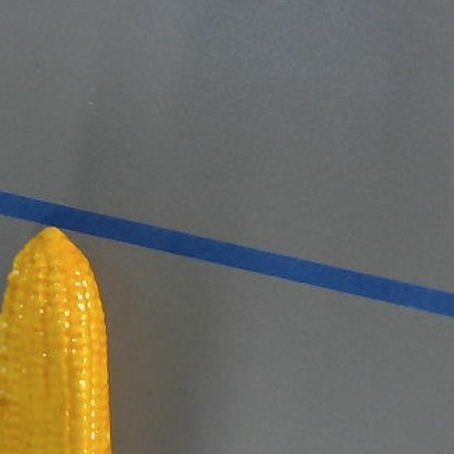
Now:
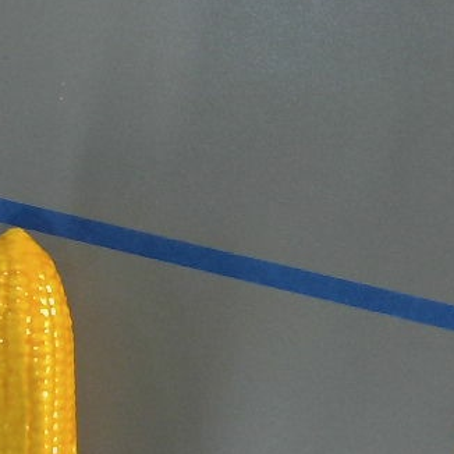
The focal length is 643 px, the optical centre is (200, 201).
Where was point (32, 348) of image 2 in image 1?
[71, 340]
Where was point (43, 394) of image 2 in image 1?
[81, 383]
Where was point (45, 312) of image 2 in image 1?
[82, 306]
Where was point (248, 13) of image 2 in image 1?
[267, 20]
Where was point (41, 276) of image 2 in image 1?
[77, 272]
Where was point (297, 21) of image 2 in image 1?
[314, 28]
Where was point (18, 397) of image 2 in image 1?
[58, 386]
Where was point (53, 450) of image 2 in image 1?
[91, 435]
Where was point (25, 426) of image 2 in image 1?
[65, 413]
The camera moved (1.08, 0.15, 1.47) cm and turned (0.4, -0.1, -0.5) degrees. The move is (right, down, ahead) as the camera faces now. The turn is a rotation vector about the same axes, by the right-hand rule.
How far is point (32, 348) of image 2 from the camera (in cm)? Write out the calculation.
Match in image 1: (71, 340)
Lens distortion: small
With the camera's turn undone = (71, 340) rotated by (-0.4, 0.1, 0.5) degrees = (71, 344)
Shift in x = 71 − 32 = 39 px
Pixels from centre = 71 − 200 = -129 px
Depth = (focal length × move right − pixels from centre × move ahead) / shift = (643 × 1.08 − (-129) × 1.47) / 39 = (694.44 − (-189.63)) / 39 = 884.07 / 39 = 22.7 cm
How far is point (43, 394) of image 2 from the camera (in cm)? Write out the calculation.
Match in image 1: (81, 383)
Lens distortion: small
With the camera's turn undone = (81, 383) rotated by (-0.4, 0.1, 0.5) degrees = (80, 387)
Shift in x = 80 − 43 = 37 px
Pixels from centre = 80 − 200 = -120 px
Depth = (focal length × move right − pixels from centre × move ahead) / shift = (643 × 1.08 − (-120) × 1.47) / 37 = (694.44 − (-176.4)) / 37 = 870.84 / 37 = 23.5 cm
